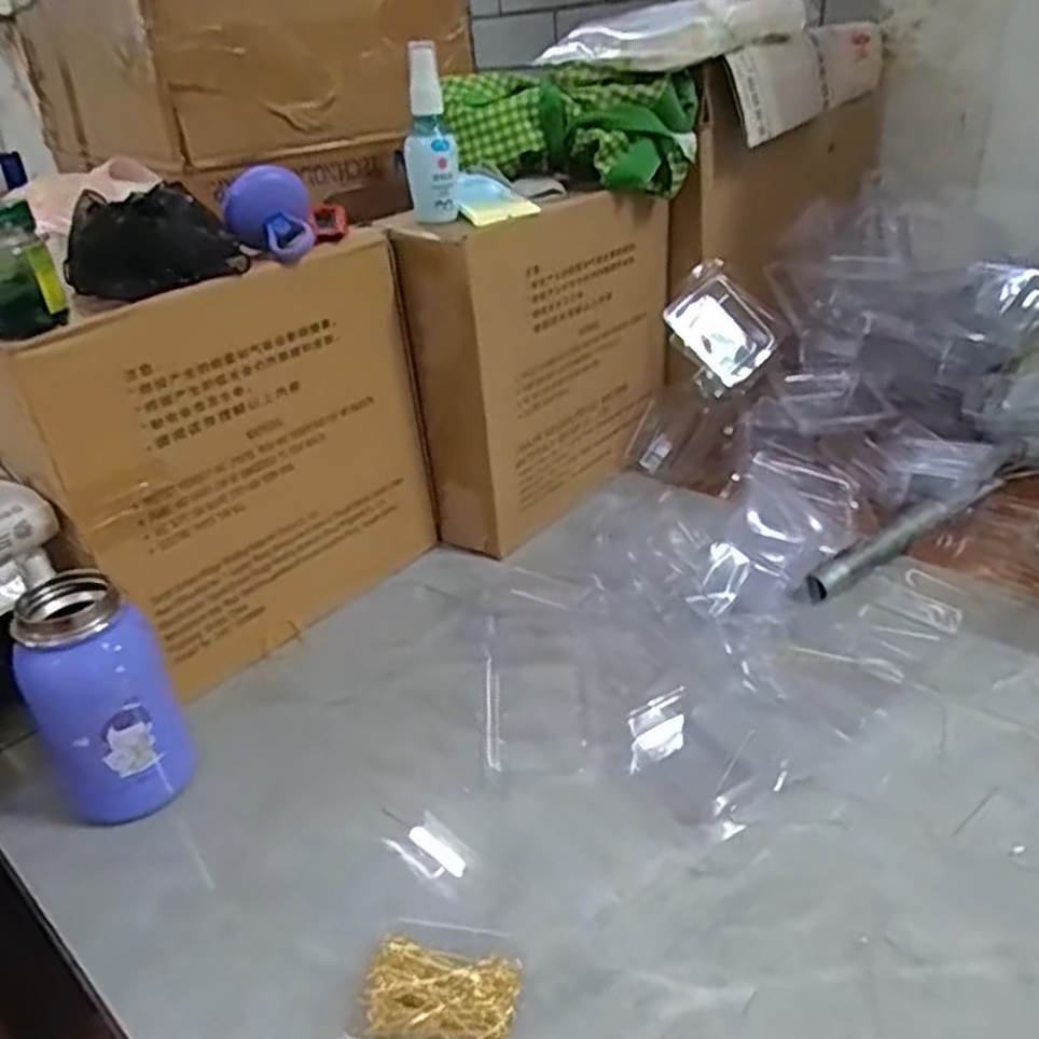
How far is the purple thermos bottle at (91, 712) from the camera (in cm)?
49.5
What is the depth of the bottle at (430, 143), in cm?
61.9
